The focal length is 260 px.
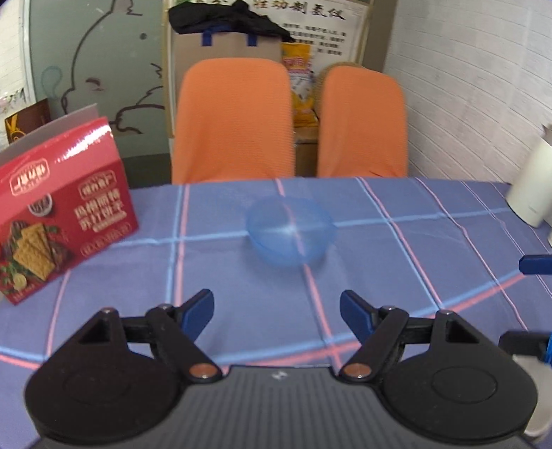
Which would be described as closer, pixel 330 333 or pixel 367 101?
pixel 330 333

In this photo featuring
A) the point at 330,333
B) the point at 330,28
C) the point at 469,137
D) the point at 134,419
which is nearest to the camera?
the point at 134,419

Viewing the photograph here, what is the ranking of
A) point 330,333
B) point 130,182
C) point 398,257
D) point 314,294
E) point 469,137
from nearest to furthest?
point 330,333
point 314,294
point 398,257
point 469,137
point 130,182

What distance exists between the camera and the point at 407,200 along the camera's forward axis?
417 mm

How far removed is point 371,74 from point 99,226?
90.8cm

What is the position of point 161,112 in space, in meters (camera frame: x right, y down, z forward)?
(-0.569, -0.558, 1.133)

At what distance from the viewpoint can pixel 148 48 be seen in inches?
35.22

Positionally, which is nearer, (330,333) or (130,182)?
(330,333)

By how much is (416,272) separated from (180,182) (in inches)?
27.00

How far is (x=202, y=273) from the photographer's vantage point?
0.278 metres

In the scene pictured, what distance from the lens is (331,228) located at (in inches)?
12.22

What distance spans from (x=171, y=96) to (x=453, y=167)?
3.936 ft

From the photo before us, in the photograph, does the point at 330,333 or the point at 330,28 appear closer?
the point at 330,333

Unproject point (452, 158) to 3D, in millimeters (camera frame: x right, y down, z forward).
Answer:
(657, -249, 796)

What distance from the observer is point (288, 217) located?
34.3cm

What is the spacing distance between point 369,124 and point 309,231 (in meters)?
0.667

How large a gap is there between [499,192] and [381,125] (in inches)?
18.82

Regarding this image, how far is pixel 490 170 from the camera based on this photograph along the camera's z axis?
2.061 ft

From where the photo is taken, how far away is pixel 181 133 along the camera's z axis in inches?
28.08

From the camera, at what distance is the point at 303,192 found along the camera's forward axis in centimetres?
40.5

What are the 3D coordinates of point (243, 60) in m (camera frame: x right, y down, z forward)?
(-0.099, -0.484, 0.661)

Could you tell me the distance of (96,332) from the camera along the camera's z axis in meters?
0.074

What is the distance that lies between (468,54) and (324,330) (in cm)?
100.9
